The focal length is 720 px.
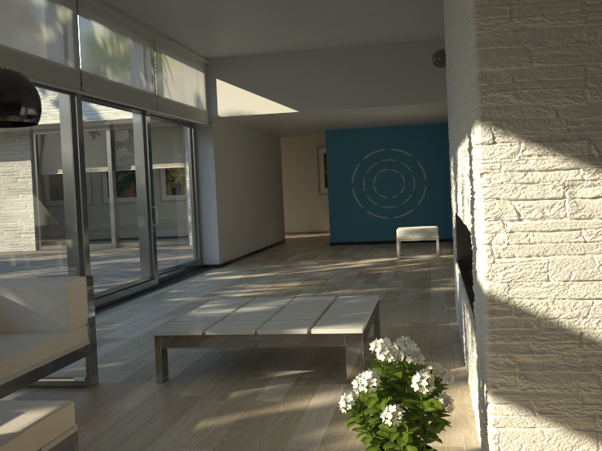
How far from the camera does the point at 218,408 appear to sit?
3702 mm

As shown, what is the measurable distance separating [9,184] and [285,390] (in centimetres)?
300

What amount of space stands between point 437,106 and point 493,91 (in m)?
8.28

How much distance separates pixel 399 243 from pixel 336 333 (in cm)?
718

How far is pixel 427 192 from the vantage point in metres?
13.3

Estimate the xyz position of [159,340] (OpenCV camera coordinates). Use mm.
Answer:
(-822, 672, 4232)

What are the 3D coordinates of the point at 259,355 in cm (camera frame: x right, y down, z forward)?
(-27, 87, 483)

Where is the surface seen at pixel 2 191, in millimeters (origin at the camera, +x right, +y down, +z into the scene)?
(-2283, -262, 5525)

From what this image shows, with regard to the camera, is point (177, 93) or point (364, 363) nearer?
point (364, 363)

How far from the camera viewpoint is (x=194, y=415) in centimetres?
360

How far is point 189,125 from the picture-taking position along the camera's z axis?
409 inches

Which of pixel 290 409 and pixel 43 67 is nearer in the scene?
pixel 290 409

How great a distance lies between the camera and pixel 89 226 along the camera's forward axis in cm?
711

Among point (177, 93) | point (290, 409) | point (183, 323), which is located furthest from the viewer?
point (177, 93)

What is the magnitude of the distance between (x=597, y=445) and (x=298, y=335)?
6.60 feet

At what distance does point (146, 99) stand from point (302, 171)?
9.60 m

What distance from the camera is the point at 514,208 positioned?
2323 mm

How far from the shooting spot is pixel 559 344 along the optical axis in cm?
232

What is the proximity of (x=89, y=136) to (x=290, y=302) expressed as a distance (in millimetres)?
3234

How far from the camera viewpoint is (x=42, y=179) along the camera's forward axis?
6103 mm

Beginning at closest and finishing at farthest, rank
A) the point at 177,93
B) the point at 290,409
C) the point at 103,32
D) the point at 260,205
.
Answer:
the point at 290,409 < the point at 103,32 < the point at 177,93 < the point at 260,205

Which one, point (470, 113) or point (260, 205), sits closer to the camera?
point (470, 113)

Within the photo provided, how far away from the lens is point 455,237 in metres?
5.55
